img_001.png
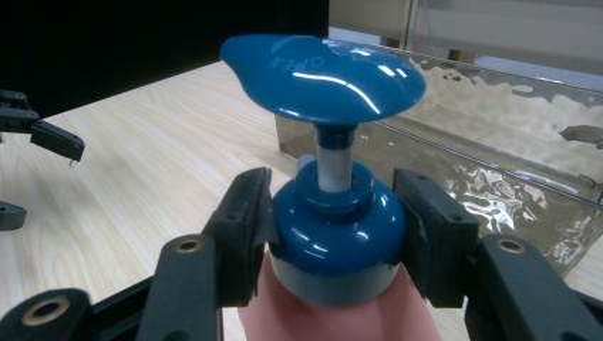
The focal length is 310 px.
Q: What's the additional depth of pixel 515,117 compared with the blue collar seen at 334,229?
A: 8.8 inches
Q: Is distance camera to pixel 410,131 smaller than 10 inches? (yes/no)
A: no
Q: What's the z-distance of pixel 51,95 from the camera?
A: 32.7 inches
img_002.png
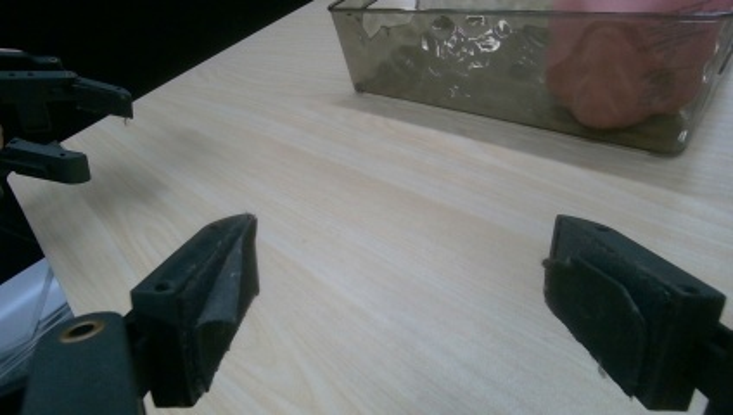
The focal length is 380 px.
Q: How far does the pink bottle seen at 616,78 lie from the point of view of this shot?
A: 7.8 inches
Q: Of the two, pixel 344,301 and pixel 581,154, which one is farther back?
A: pixel 581,154
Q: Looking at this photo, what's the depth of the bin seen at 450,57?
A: 10.1 inches
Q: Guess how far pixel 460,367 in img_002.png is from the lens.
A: 6.3 inches
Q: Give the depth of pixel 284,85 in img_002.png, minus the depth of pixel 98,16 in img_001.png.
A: -17.3 inches
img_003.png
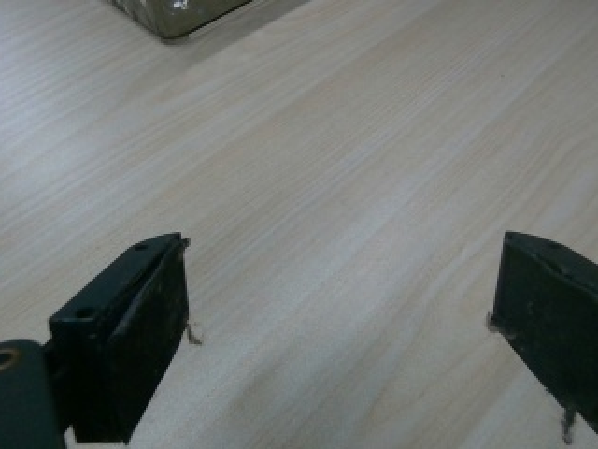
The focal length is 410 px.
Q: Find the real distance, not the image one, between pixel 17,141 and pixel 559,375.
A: 9.3 inches
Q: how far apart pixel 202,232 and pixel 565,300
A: 5.0 inches
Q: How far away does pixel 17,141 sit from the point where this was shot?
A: 7.9 inches
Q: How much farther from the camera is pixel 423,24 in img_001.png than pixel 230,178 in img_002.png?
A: 46.8 inches
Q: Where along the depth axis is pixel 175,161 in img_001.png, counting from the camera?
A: 13.1 inches
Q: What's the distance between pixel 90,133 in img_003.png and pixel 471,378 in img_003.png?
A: 7.8 inches
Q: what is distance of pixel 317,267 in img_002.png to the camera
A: 8.6 inches
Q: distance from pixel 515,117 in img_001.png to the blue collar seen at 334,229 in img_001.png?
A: 12.0 inches
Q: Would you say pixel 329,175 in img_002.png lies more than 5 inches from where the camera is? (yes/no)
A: yes
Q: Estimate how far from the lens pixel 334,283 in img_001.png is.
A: 2.6 inches
